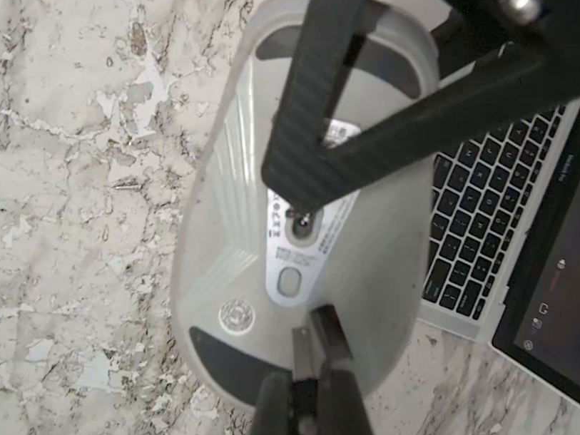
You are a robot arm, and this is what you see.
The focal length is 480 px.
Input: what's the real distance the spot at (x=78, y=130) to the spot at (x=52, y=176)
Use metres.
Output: I get 0.028 m.
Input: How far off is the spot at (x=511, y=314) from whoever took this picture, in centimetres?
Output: I'd estimate 40.5 cm.
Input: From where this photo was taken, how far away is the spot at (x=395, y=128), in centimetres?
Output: About 9.8 cm.
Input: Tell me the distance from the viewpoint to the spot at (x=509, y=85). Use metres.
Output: Around 0.087 m.
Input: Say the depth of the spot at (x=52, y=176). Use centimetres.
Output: 27.2 cm or so.
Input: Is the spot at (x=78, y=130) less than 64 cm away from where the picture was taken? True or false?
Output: true
